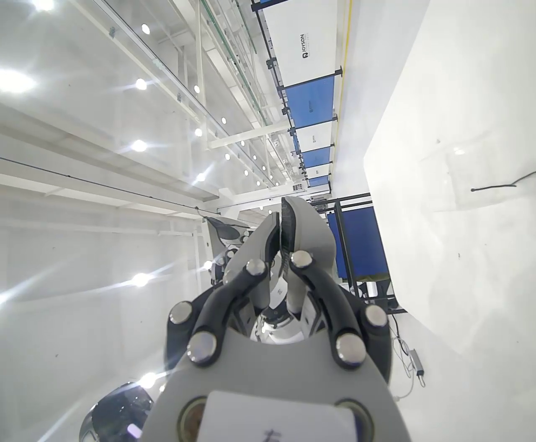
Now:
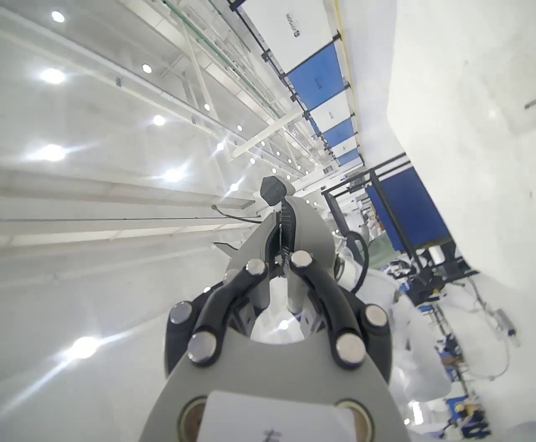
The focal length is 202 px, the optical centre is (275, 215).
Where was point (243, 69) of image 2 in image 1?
[244, 66]
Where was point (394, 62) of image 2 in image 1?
[383, 118]
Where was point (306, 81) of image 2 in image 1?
[300, 101]
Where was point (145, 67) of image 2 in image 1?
[144, 27]
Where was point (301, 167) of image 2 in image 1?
[273, 177]
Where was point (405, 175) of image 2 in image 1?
[365, 212]
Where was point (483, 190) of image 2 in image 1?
[423, 244]
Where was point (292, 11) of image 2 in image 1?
[308, 34]
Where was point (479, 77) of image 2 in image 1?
[446, 156]
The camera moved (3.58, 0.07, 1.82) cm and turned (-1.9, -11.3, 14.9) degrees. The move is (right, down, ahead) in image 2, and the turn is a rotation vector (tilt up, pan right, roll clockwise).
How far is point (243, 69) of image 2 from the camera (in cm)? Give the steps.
In image 1: (244, 66)
Lens distortion: too large to triangulate
Depth by eye ≈ 549.5 cm
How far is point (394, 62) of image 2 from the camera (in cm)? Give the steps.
In image 1: (383, 118)
Lens distortion: too large to triangulate
Depth by eye ≈ 46.9 cm
